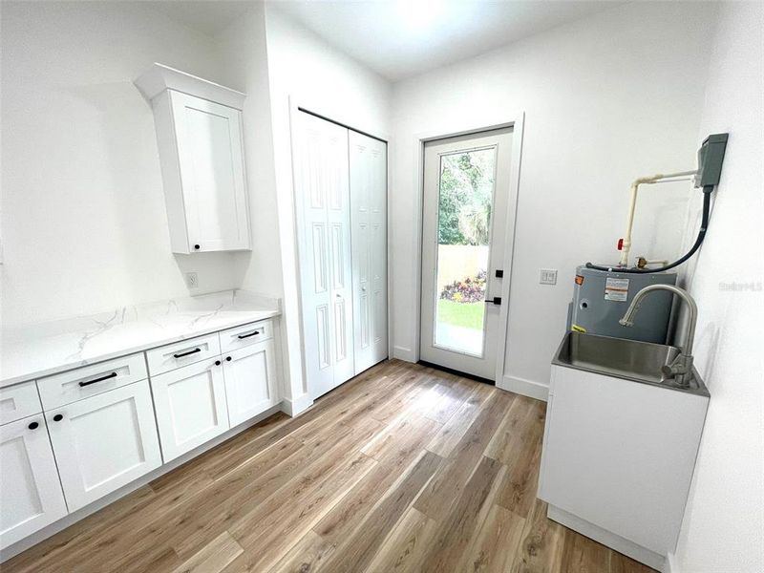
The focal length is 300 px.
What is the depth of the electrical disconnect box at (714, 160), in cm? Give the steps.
Opposite edges: (715, 133), (704, 189)
Actual span ≈ 24.3 cm
Span in the image = √((715 − 704)² + (189 − 133)²) = 57 px
Depth = focal length × actual span ÷ span in the image = 300 × 24.3 ÷ 57 = 127.9 cm
